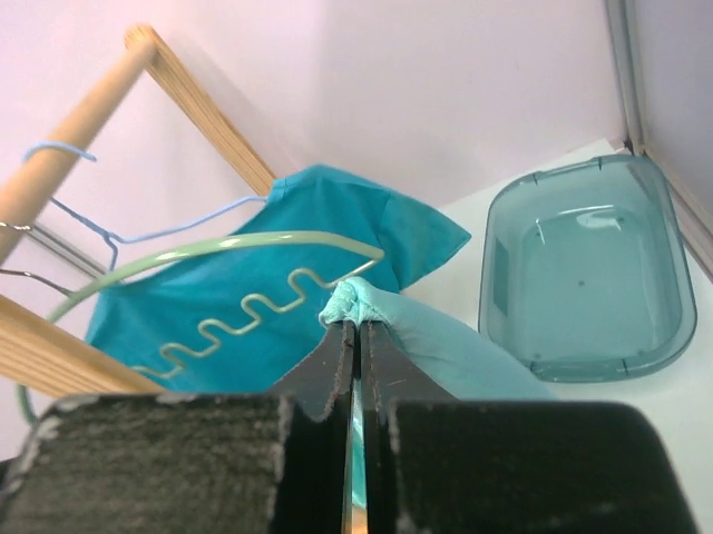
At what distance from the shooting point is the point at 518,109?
775mm

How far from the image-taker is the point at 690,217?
2.067 ft

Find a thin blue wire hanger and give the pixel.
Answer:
(167, 234)

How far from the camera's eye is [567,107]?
77.2cm

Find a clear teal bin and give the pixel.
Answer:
(579,278)

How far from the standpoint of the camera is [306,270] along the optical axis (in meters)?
0.449

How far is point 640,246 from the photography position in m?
0.634

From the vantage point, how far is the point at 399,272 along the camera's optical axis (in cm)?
49.3

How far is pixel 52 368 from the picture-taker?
0.874 feet

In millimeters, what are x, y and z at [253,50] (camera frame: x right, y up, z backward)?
(-174, 355, -698)

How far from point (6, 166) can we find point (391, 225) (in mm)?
846

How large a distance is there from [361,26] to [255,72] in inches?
7.51

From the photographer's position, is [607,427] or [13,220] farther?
[13,220]

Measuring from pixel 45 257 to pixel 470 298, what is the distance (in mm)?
943

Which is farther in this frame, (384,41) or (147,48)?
(384,41)

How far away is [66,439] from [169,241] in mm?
1067

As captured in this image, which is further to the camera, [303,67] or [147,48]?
[303,67]

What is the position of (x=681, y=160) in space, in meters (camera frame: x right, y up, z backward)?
(0.508, 0.174, -0.683)

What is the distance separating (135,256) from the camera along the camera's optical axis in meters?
1.045
